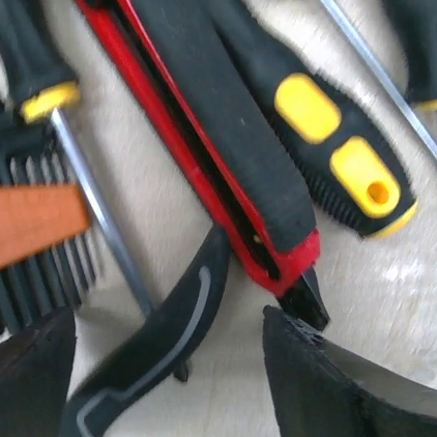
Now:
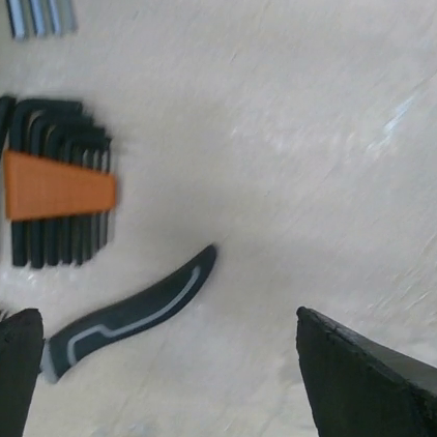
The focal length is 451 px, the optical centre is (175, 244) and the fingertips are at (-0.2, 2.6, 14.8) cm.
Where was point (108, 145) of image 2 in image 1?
[54, 143]
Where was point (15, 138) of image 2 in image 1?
out of view
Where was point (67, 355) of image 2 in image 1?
[83, 436]
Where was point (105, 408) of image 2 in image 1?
out of view
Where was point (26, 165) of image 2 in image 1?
out of view
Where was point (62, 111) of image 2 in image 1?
out of view
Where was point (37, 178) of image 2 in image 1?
out of view
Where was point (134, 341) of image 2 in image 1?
[155, 401]
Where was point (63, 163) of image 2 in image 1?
[2, 186]
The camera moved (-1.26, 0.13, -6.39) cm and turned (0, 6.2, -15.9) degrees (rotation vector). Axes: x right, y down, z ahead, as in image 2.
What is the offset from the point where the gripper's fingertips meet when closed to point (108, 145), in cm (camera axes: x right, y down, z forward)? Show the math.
Match in image 1: (54, 143)
Lens distortion: small
Without the rotation = (54, 143) rotated by (0, -6.2, 15.9) degrees = (34, 103)
Shift in x = 34 − 108 = -74 px
Pixels from centre = 34 − 175 = -141 px
Depth = (focal length × move right − pixels from centre × move ahead) / shift = (451 × (-1.26) − (-141) × (-6.39)) / (-74) = (-568.26 − 900.99) / (-74) = -1469.25 / (-74) = 19.9 cm
Right of the camera = (x − centre x) × depth / focal length = (108 − 175) × 19.9 / 451 = -3.0 cm
Down from the camera = (y − centre y) × depth / focal length = (145 − 244) × 19.9 / 451 = -4.4 cm
Offset = (right, down, depth) − fingertips = (-3.0, -4.4, 19.9) − (-0.2, 2.6, 14.8) = (-2.8, -7.0, 5.1) cm
Is that point where the fingertips would close? no
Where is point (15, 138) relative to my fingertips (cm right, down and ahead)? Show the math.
Match in image 1: out of view, so can't triangulate
Depth ≈ 19.6 cm
Right of the camera = (x − centre x) × depth / focal length = (15 − 175) × 19.6 / 451 = -7.0 cm
Down from the camera = (y − centre y) × depth / focal length = (138 − 244) × 19.6 / 451 = -4.6 cm
Offset = (right, down, depth) − fingertips = (-7.0, -4.6, 19.6) − (-0.2, 2.6, 14.8) = (-6.8, -7.2, 4.8) cm
Is that point where the fingertips would close? no
